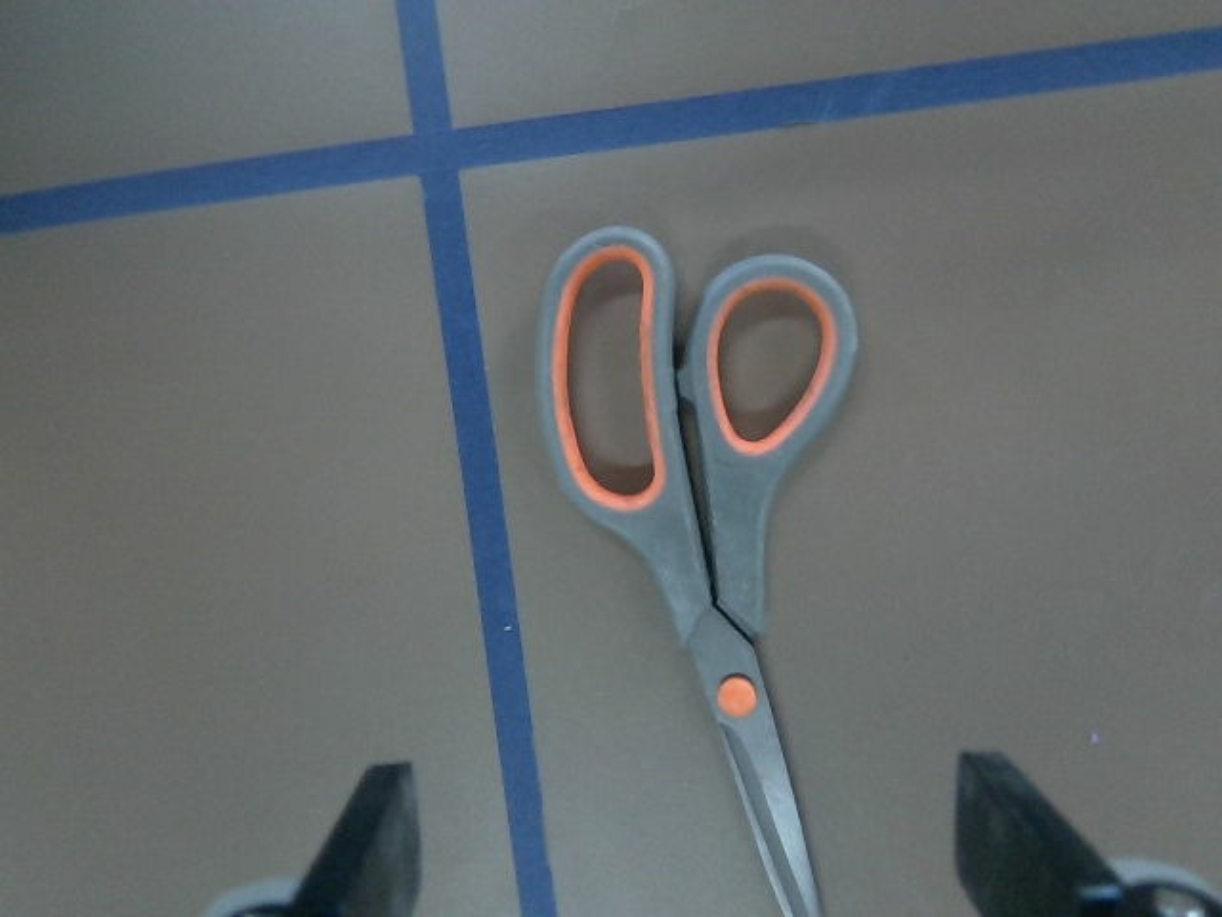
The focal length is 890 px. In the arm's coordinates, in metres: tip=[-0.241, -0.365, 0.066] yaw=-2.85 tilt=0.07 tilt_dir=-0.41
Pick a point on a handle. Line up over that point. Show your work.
Handle: at (655, 516)
Where the gripper would land: (677, 663)
Error right in the picture ≈ -0.006 m
Error up in the picture ≈ 0.040 m
Picture right, in the arm's axes = (cos(yaw), sin(yaw)) = (cos(-2.85), sin(-2.85)) = (-0.958, -0.287)
Picture up, in the arm's axes = (-sin(yaw), cos(yaw)) = (0.287, -0.958)
Move = error right · picture right + error up · picture up = -0.006 · (-0.958, -0.287) + 0.040 · (0.287, -0.958) = (0.017, -0.037) m
Goal = tip + move = (-0.241, -0.365) + (0.017, -0.037) = (-0.224, -0.402) m
Length of the move = √(0.017² + (-0.037)²) = 0.041 m
Lined up before the move (within 0.02 m)? 0.041 ≥ 0.02, so no
